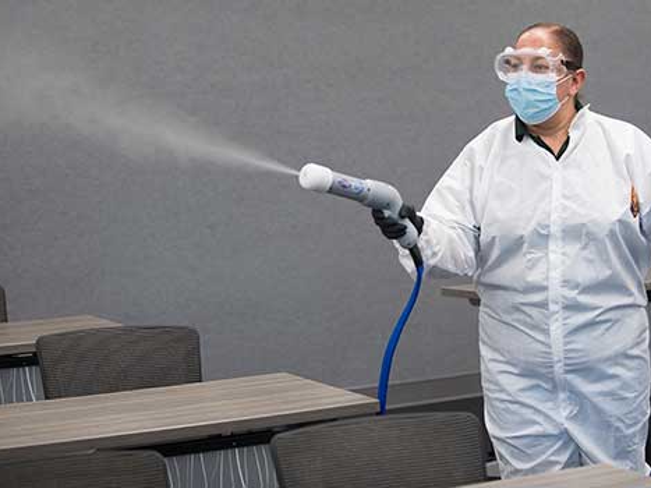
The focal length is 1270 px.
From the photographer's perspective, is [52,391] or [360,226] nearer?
[52,391]

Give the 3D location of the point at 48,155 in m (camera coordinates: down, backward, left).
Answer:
(-0.40, -5.79, 1.25)

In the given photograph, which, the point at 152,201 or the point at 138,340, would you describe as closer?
the point at 138,340

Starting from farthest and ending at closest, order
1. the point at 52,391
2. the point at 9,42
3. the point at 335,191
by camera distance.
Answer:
the point at 9,42 → the point at 52,391 → the point at 335,191

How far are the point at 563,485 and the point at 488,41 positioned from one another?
15.8ft

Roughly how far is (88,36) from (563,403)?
140 inches

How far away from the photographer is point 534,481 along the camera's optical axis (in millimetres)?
2282

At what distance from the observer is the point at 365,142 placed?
6.51 metres

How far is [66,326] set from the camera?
4530mm

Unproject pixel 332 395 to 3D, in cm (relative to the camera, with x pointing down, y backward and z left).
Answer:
(37, -315, -2)

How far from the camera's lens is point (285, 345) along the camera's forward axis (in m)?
6.39

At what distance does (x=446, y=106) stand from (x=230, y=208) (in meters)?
1.33

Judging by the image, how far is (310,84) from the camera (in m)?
6.36

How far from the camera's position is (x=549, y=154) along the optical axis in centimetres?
299

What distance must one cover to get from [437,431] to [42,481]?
76 centimetres

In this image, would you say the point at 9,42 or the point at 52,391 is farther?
the point at 9,42

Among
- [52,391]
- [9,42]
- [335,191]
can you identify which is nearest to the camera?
[335,191]

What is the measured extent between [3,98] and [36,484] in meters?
3.70

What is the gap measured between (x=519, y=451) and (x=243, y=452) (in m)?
0.65

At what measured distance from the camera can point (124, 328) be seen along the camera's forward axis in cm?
363

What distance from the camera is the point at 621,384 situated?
2.98 metres

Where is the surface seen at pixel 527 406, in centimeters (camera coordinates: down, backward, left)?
(38, -297, -48)

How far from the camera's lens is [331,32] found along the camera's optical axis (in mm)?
6402
